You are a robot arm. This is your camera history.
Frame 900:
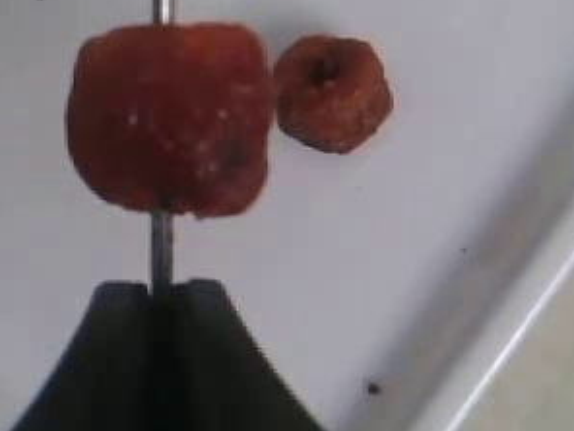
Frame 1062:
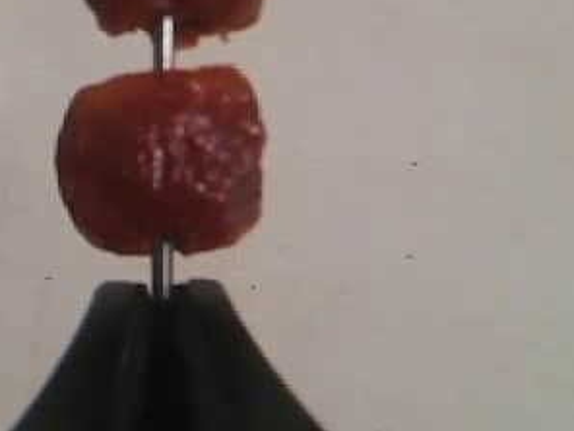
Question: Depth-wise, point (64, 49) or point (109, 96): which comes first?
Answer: Point (109, 96)

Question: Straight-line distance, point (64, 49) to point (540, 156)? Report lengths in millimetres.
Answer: 128 mm

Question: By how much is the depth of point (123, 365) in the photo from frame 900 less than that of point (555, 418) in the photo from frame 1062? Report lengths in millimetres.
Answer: 138 mm

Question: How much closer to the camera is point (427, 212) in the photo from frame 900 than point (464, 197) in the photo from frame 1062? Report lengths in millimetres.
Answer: 36 mm

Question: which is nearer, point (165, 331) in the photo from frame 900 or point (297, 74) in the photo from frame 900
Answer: Point (165, 331) in the photo from frame 900

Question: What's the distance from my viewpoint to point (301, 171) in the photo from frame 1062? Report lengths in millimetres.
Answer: 249 mm

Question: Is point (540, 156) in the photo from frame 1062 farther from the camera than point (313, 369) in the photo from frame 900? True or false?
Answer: True

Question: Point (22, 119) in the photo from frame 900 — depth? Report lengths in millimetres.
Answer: 246 mm

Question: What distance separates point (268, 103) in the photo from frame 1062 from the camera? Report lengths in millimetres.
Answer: 254 mm

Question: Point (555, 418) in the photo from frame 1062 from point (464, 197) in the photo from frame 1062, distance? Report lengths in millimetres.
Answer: 53 mm

